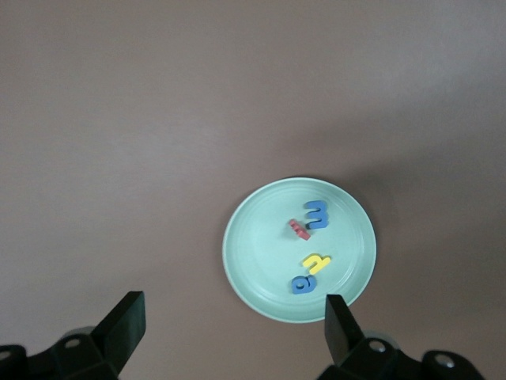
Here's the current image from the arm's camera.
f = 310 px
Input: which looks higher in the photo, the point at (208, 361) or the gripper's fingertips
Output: the gripper's fingertips
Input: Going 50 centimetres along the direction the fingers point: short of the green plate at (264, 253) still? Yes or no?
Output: no
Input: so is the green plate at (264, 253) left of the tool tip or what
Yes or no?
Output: no
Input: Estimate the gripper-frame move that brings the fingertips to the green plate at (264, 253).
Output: 2.2 centimetres to the right, 4.5 centimetres down, 26.1 centimetres forward
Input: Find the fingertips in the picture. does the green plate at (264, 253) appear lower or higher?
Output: higher
